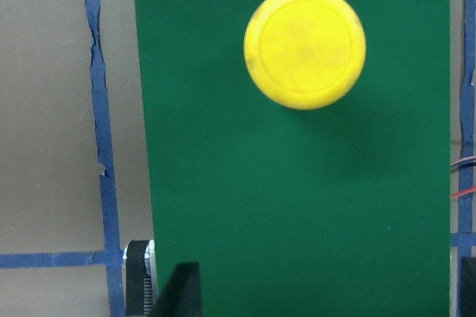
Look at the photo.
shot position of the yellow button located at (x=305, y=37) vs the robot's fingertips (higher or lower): Higher
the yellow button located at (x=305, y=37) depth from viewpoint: 16.0 centimetres
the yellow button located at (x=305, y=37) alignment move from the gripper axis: Left: 0.8 centimetres / up: 8.6 centimetres
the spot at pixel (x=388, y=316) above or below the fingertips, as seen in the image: Below
